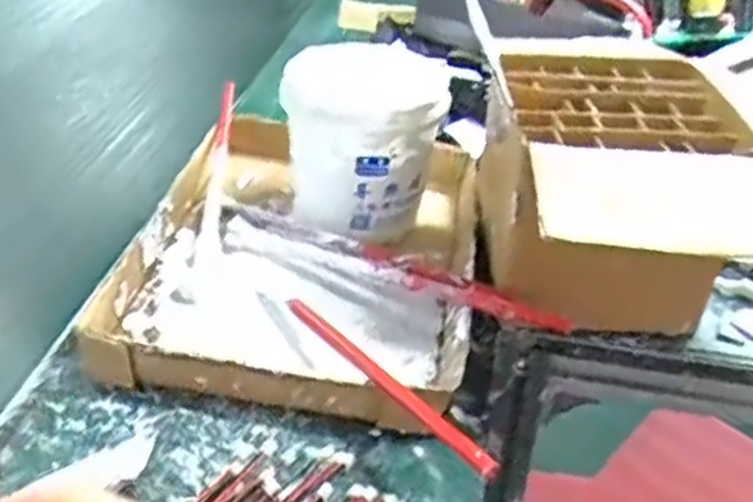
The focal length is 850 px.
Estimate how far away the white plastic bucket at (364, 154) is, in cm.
65.9
